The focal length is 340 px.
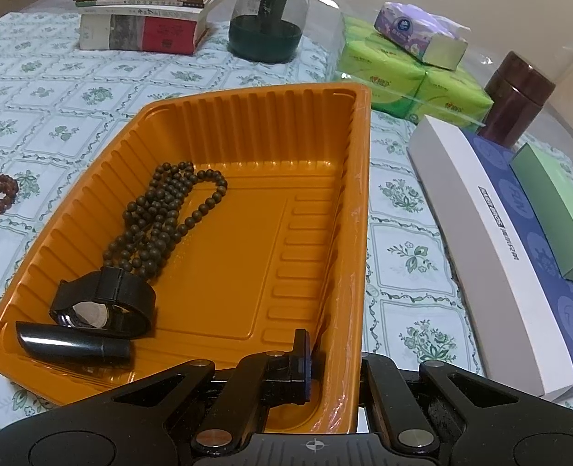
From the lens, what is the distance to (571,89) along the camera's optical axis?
1.029 metres

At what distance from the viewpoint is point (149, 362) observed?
181 mm

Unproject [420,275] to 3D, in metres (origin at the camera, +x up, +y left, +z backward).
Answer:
(-0.038, -0.123, -0.296)

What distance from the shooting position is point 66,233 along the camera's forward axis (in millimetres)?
197

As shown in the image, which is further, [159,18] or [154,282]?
[159,18]

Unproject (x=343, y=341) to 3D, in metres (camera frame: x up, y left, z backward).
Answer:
(-0.035, -0.018, -0.105)

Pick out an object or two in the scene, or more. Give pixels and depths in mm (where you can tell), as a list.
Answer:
- black watch (104, 302): 170 mm
- blue-and-white box (527, 251): 283 mm
- dark bead necklace (168, 219)
- brown canister (516, 97): 469 mm
- tray (269, 131): 283 mm
- small black tube (72, 345): 155 mm

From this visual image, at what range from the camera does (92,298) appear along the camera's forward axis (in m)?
0.169

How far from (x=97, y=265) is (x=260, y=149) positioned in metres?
0.164

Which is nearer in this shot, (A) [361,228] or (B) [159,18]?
(A) [361,228]

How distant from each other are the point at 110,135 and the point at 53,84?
186 mm

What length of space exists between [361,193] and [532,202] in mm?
329

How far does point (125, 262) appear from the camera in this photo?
22.4 centimetres

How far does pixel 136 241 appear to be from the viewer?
0.784 ft

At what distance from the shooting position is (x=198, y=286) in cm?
21.9

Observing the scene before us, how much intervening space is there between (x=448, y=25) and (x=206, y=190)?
0.457m

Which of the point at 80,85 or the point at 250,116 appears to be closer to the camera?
the point at 250,116

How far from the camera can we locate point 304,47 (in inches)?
23.46
